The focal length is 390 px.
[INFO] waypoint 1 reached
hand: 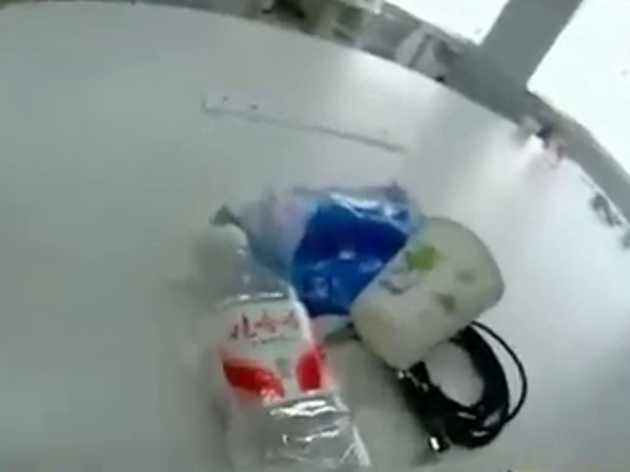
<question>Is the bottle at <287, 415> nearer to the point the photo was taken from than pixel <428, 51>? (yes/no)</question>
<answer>yes</answer>
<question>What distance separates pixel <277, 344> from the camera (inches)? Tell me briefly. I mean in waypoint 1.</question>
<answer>It's roughly 6.3in from the lens.</answer>
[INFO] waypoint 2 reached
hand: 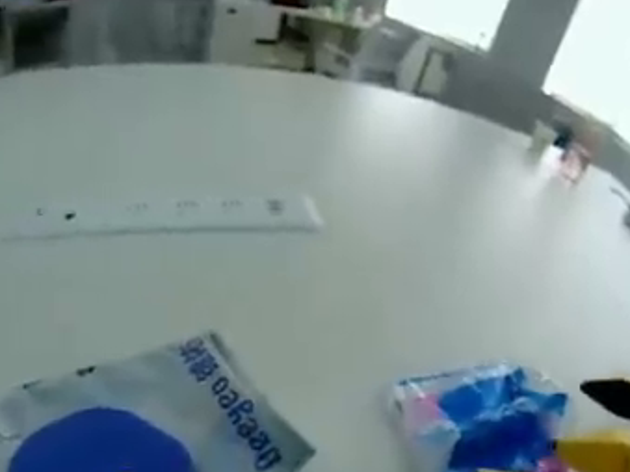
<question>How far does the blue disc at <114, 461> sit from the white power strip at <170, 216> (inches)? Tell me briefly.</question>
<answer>Roughly 9.0in in a straight line.</answer>
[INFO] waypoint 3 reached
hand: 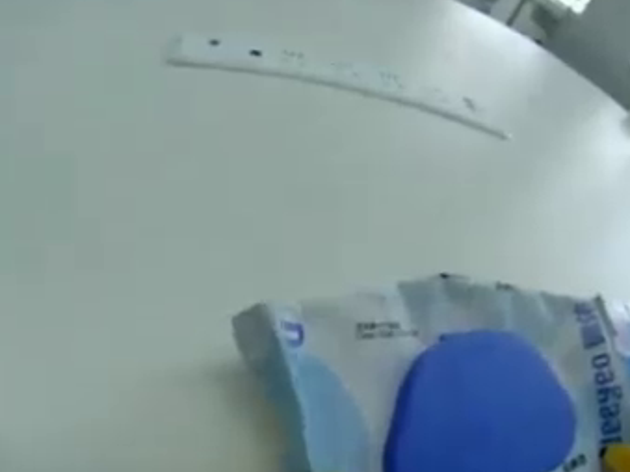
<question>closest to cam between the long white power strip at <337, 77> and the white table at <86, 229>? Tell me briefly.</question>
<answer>the white table</answer>
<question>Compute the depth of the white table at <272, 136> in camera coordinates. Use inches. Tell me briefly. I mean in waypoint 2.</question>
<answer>Close to 20.9in.</answer>
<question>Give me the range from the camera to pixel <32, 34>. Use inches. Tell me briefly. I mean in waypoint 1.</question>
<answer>That's 18.6in.</answer>
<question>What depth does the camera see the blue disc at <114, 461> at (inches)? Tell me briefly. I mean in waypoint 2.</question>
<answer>Roughly 6.1in from the viewpoint.</answer>
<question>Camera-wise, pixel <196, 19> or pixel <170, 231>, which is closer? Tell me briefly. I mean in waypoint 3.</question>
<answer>Pixel <170, 231>, it seems.</answer>
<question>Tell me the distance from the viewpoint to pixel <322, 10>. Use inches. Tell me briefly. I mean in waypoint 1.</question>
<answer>122.6in, roughly.</answer>
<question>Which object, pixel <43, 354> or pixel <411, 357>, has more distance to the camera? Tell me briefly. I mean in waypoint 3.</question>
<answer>pixel <411, 357></answer>
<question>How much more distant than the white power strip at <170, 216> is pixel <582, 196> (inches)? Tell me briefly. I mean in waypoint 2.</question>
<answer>It's 19.6in deeper.</answer>
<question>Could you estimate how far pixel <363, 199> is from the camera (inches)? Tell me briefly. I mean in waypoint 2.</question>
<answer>Its depth is about 17.6in.</answer>
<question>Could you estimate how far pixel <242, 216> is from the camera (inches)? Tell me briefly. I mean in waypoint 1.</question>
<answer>Pixel <242, 216> sits about 9.8in away.</answer>
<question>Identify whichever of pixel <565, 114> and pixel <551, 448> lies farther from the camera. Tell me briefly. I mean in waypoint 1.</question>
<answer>Pixel <565, 114> is the more distant one.</answer>
